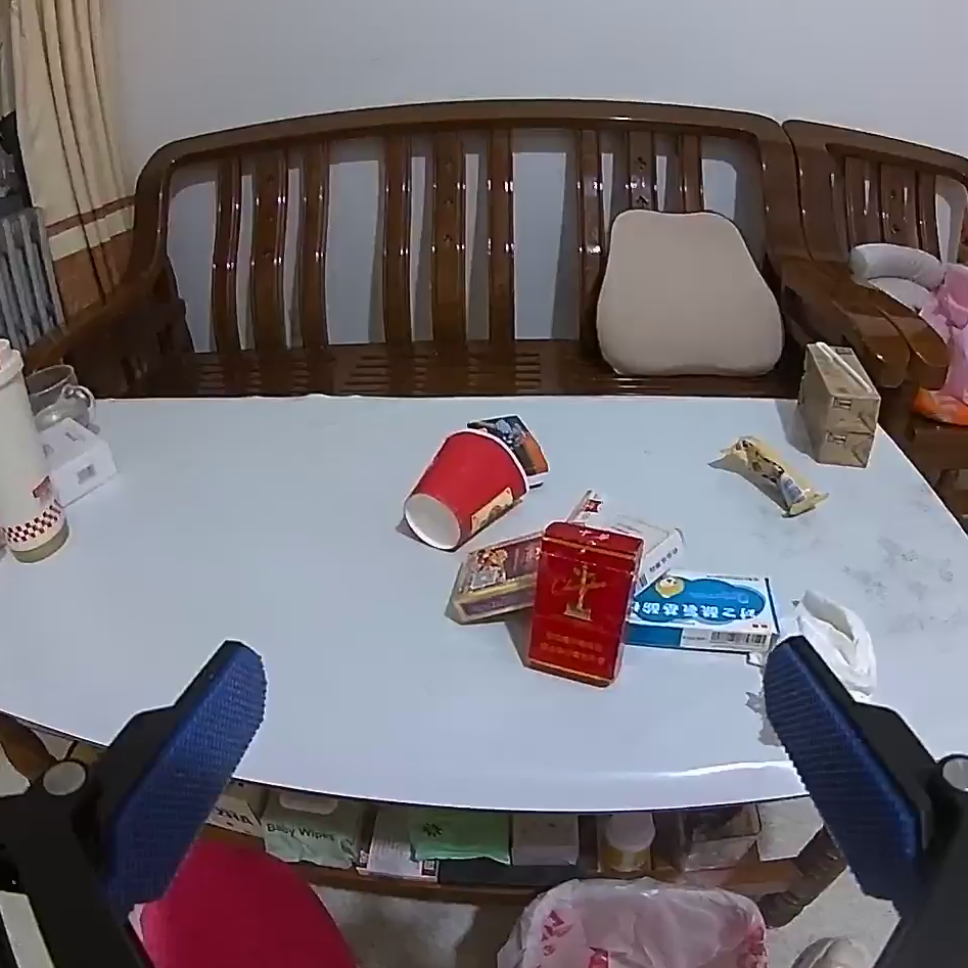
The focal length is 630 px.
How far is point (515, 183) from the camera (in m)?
1.425
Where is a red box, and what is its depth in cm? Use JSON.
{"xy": [590, 566], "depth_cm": 34.4}
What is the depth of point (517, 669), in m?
0.379
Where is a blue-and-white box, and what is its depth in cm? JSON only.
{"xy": [715, 612], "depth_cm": 38.0}
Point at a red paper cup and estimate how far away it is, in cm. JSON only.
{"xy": [470, 484], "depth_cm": 47.4}
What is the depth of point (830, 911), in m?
0.602
